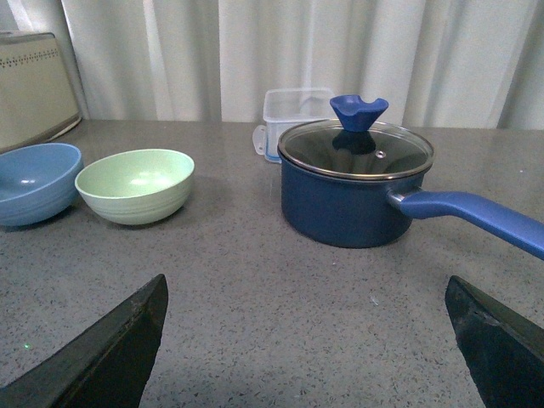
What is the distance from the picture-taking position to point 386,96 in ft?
2.272

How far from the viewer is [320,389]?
0.230 meters

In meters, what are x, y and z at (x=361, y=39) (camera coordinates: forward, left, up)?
(0.665, -0.177, 0.334)

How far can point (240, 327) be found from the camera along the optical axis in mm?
274

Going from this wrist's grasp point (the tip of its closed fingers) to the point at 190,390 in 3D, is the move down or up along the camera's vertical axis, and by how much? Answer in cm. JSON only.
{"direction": "down", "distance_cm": 10.3}

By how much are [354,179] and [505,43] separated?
56.1cm

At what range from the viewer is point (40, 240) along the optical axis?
38.0 cm

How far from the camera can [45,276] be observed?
12.93 inches

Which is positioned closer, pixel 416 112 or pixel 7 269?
pixel 7 269

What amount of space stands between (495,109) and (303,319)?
0.683 metres

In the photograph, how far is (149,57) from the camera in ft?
2.292

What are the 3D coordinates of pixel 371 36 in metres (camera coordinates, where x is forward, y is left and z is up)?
(0.649, -0.192, 0.332)

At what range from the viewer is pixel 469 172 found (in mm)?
535

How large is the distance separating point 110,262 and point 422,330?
0.300m

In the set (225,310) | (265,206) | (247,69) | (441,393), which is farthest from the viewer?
(247,69)

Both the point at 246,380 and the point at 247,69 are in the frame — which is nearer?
the point at 246,380

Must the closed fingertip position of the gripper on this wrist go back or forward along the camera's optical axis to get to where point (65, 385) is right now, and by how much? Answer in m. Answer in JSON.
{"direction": "back", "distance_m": 0.040}

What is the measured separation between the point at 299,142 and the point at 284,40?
392 millimetres

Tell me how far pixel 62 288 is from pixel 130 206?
0.099 meters

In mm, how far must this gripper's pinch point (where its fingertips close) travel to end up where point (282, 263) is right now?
245

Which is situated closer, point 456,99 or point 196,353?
point 196,353

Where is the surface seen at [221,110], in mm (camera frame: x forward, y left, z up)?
(743, 112, 214)

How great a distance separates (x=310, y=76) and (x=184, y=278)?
1.694 feet

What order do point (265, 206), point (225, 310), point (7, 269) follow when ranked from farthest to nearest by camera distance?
1. point (265, 206)
2. point (7, 269)
3. point (225, 310)

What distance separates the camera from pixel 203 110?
759 millimetres

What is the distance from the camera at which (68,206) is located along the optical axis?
405mm

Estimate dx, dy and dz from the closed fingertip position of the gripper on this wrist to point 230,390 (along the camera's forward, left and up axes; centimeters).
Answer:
(13.0, 3.6, -10.2)
